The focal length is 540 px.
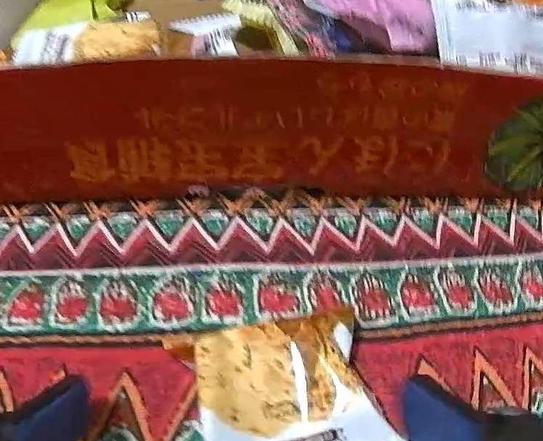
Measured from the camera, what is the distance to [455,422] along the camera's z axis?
0.113 metres

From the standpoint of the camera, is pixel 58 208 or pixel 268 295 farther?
pixel 58 208

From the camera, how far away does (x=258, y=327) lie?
0.174m

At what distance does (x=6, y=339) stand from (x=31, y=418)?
0.239ft

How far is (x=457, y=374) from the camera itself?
0.557ft

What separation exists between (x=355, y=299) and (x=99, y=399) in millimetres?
94

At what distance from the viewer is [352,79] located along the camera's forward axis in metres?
0.179

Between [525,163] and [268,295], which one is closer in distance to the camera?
[268,295]

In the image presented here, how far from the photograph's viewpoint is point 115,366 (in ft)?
0.537

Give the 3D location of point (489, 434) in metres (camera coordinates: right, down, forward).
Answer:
(0.044, 0.042, 0.096)

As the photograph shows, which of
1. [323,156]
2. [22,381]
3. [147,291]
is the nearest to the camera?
[22,381]

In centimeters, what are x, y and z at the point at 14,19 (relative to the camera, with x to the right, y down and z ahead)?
(-16.1, -12.9, 29.8)

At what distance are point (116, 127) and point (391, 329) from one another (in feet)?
0.392

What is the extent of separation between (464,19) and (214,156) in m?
0.112

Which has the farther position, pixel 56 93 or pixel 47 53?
pixel 47 53

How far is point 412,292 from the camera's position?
7.61 inches

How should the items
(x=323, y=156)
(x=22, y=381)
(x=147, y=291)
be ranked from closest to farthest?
(x=22, y=381), (x=147, y=291), (x=323, y=156)

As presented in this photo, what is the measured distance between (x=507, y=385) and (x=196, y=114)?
0.142 metres

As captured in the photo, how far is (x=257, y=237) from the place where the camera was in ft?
0.681

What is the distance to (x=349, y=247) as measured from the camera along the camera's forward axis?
20.7 cm

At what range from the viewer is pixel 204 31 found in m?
0.265

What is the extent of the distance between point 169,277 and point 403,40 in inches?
5.03

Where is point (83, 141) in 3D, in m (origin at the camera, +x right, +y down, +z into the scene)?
(-0.068, -0.029, 0.188)
